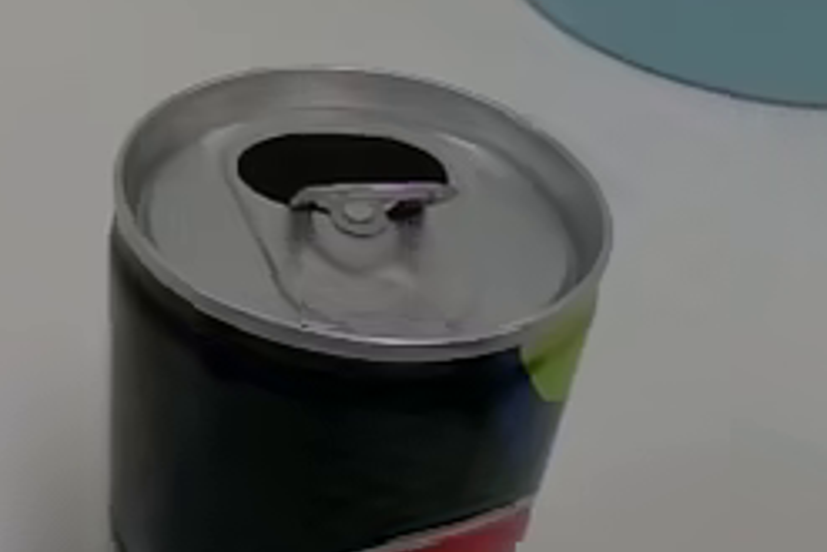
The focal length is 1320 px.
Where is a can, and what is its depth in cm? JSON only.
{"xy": [349, 510], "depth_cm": 12.8}
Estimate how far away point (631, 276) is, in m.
0.30
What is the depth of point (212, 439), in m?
0.13
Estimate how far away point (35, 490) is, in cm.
23.1
